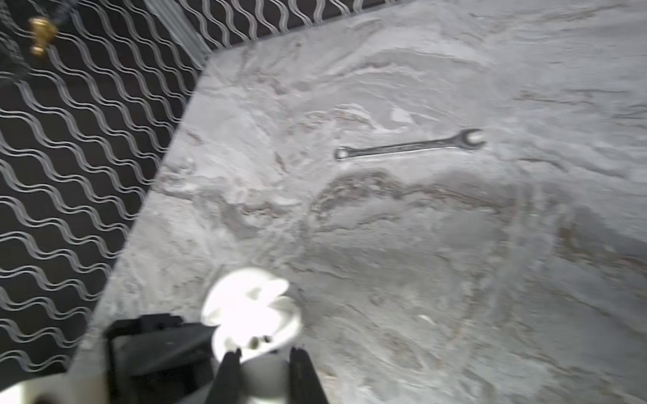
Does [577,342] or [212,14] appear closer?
[577,342]

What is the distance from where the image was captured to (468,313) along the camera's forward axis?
334mm

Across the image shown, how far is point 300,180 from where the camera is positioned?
46.6 centimetres

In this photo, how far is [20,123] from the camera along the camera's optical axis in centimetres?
42.2

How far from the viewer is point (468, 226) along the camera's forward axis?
0.367 meters

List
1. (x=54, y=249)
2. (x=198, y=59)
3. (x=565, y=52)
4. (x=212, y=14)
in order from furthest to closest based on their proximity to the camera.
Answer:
(x=198, y=59)
(x=212, y=14)
(x=54, y=249)
(x=565, y=52)

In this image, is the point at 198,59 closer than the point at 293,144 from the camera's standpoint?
No

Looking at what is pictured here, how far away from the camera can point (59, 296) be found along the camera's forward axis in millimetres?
494

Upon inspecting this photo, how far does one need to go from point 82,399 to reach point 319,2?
67.0 centimetres

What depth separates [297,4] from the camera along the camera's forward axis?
62.3cm

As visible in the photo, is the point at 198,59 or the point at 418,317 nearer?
the point at 418,317

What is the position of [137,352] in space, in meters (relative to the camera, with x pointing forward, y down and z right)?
(0.171, 0.084, -0.110)

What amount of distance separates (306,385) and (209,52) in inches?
33.16

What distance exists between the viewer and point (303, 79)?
0.559 metres

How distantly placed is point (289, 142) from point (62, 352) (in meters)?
0.547

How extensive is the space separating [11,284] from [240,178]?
0.403 metres

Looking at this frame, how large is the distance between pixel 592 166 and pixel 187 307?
0.495 meters

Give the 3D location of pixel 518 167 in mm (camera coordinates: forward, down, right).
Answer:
(376, -35, 200)

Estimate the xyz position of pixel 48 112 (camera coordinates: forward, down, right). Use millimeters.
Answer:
(457, -144, -473)

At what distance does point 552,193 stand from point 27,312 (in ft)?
2.437

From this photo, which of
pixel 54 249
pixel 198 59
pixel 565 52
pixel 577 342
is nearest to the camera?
pixel 577 342

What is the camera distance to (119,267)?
1.709ft

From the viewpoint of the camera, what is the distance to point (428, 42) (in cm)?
49.3
